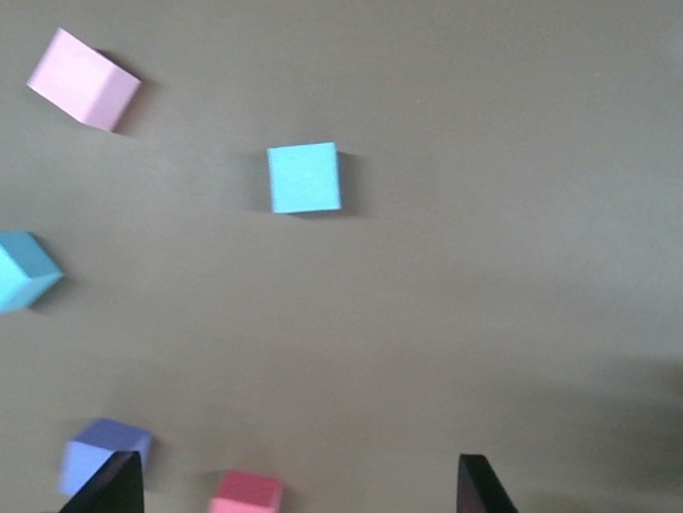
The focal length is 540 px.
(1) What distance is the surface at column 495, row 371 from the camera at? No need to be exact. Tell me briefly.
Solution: From the viewpoint of this photo, the surface at column 495, row 371 is 56 cm away.
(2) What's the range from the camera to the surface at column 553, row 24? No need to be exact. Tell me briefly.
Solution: The surface at column 553, row 24 lies at roughly 53 cm from the camera.
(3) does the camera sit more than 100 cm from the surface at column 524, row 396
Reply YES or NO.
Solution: NO
